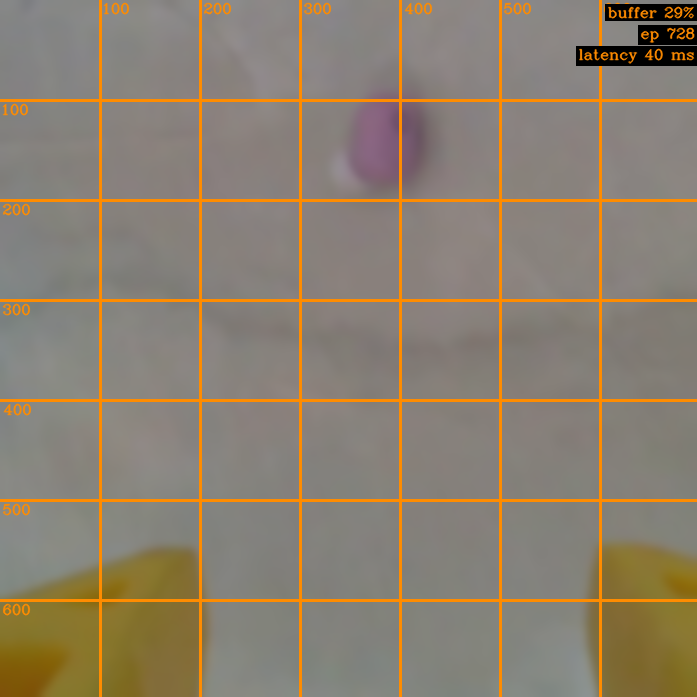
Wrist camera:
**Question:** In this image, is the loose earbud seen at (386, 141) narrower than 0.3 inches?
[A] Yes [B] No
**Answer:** [B] No

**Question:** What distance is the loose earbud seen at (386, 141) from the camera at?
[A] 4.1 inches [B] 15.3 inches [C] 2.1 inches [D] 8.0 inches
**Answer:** [D] 8.0 inches

